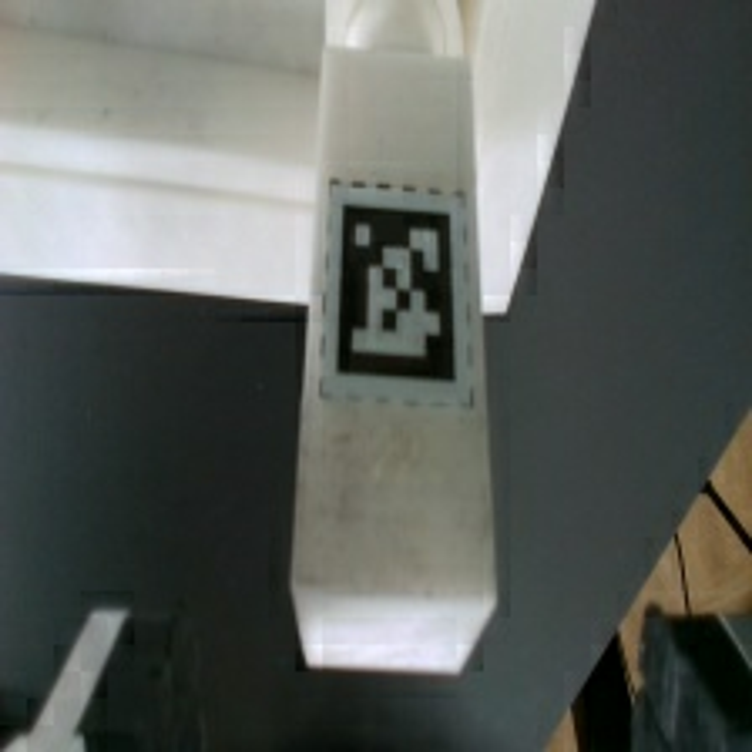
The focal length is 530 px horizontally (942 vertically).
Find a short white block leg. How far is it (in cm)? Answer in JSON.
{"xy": [394, 548], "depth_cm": 7.9}
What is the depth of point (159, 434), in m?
0.222
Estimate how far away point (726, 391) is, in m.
0.244
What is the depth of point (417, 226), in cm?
9.6
